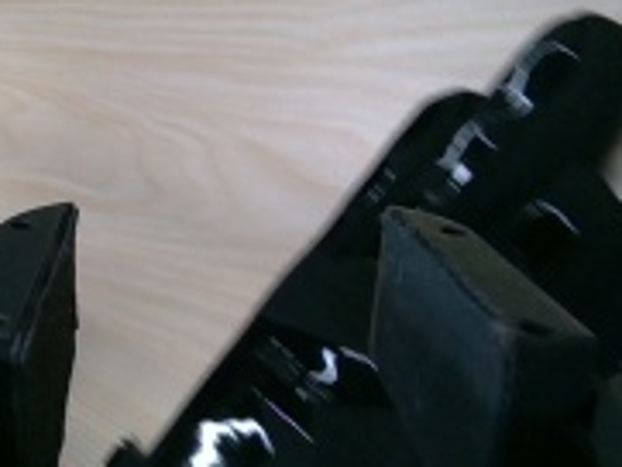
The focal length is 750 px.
Question: Depth check: is the point at (x=22, y=152) in front of the point at (x=448, y=46) from the camera's point of view?
Answer: No

Question: How far is the point at (x=575, y=376) away from the point at (x=132, y=18)? Tell me briefly.
Answer: 27.7 centimeters or so.

Question: For this image, is the point at (x=575, y=376) less than 4 centimeters away from the camera?
Answer: No

Question: Depth of the point at (x=231, y=413) from the viewer? Answer in a sentence.
Answer: The camera is 20.5 centimeters from the point at (x=231, y=413).

Question: Could you check if the point at (x=132, y=18) is closer to the camera than 70 centimeters?
Answer: Yes

Question: If I'm looking through this camera, how far away is the point at (x=176, y=389)? Answer in a sentence.
Answer: The camera is 23.1 centimeters from the point at (x=176, y=389).

Question: What distance separates the point at (x=22, y=152) from the point at (x=242, y=406)? Tell me briefly.
Answer: 18.7 centimeters or so.

